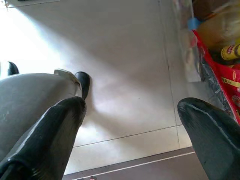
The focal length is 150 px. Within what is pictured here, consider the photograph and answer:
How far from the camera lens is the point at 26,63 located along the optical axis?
0.583 m

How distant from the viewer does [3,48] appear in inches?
22.38

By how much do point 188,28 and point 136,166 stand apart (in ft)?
1.985

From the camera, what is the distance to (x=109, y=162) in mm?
687

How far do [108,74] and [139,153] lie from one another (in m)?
0.386

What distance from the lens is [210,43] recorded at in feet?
1.246

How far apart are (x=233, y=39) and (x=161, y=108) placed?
39.5 cm

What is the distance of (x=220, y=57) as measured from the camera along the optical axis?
373 millimetres

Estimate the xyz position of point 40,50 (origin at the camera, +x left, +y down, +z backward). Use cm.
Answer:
(30.7, -14.7, -57.9)

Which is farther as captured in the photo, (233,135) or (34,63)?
(34,63)

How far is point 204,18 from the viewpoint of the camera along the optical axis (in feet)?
1.236

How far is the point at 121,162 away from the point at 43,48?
1.950ft

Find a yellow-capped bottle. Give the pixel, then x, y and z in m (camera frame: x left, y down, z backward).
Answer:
(231, 52), at (-0.254, -0.083, -0.341)

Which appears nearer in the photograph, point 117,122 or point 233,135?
point 233,135

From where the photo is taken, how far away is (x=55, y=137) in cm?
6.2

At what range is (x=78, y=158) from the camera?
67.0 cm

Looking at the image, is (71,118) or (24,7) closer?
(71,118)

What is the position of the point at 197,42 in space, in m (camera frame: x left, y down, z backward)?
(-0.203, -0.119, -0.390)
